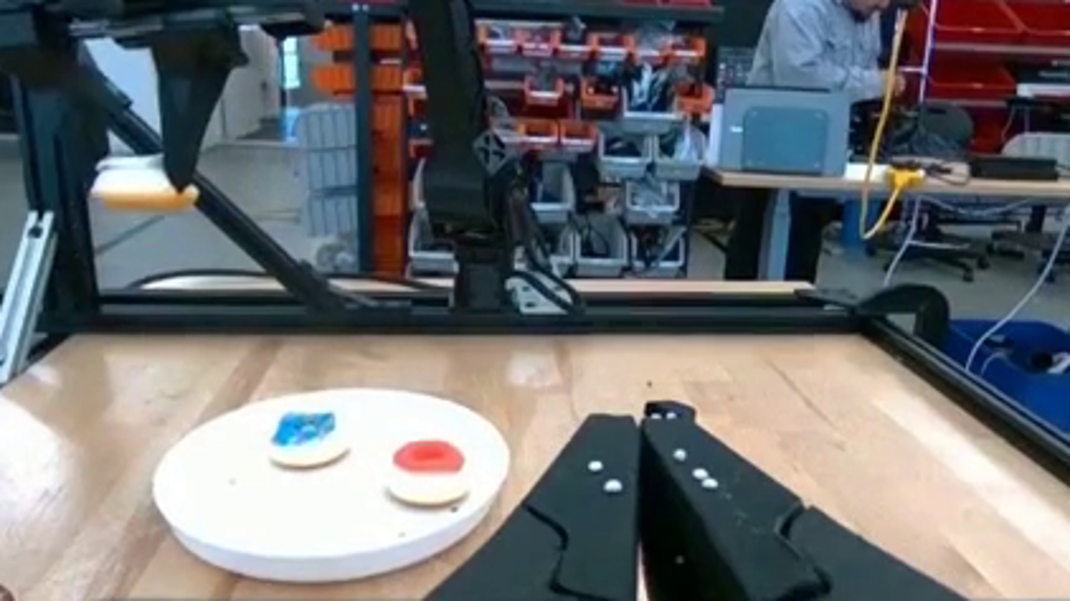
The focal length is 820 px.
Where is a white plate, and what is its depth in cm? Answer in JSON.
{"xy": [282, 526], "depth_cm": 42.2}
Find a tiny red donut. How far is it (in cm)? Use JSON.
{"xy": [424, 455], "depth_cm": 46.8}
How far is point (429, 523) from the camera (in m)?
0.427
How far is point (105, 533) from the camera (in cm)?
42.1
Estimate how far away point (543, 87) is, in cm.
244.3
